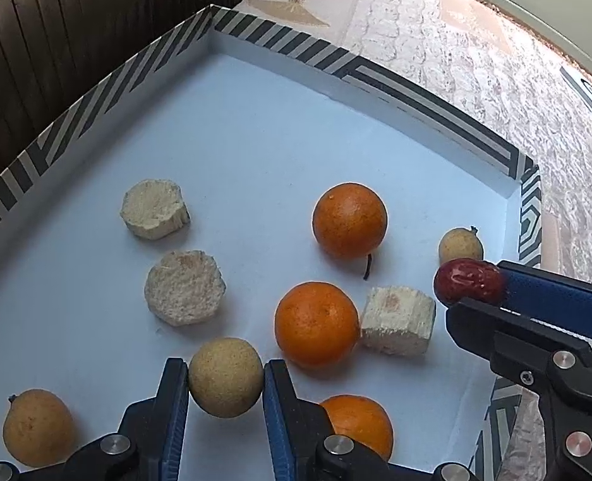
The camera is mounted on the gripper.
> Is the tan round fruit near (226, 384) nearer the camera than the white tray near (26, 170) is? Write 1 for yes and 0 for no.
1
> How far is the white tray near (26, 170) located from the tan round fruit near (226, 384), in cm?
Straight line: 12.4 cm.
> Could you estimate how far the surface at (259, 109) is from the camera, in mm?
About 218 mm from the camera.
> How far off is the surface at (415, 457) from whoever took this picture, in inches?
Estimated at 5.5 in.
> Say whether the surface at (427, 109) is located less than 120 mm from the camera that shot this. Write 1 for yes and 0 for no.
0
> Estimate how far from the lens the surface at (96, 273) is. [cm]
Looks like 14.9 cm.
